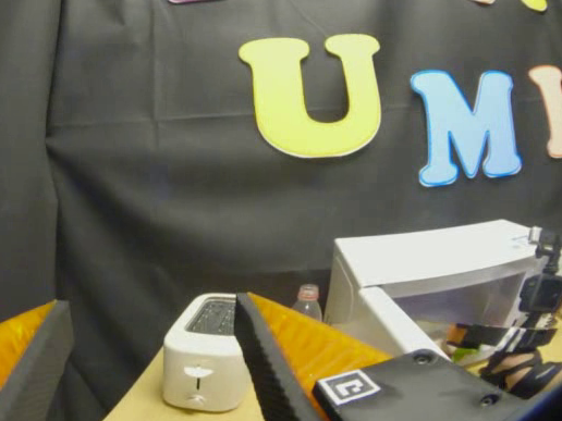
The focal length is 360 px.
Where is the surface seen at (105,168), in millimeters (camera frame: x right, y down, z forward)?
(-412, -108, 739)

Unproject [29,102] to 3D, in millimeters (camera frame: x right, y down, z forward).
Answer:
(-582, -280, 625)

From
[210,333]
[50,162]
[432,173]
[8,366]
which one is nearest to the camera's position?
[8,366]

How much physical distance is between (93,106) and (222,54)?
35.8 cm

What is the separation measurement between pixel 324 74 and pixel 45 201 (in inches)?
30.21

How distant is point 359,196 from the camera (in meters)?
0.83

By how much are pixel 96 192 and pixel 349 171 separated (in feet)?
1.99

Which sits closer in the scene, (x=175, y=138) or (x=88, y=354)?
(x=175, y=138)

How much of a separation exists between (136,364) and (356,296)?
2.406 feet

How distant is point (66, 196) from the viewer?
0.74 metres

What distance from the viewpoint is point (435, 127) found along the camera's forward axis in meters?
0.82

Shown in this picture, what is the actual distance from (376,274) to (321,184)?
34.7cm

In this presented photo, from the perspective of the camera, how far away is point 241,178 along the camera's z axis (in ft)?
2.57

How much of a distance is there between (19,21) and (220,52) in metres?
0.52

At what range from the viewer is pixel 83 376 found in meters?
0.88

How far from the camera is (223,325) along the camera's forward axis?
52.3cm

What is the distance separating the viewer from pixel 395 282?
0.47 meters

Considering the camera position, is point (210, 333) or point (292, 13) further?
point (292, 13)

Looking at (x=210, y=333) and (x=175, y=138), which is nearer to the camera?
(x=210, y=333)

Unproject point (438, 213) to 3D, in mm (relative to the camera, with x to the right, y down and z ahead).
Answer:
(423, 30, 858)

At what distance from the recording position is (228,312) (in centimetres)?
57.2

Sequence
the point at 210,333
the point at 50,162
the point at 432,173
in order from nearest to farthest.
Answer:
the point at 210,333, the point at 50,162, the point at 432,173

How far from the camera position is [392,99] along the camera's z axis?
31.39 inches
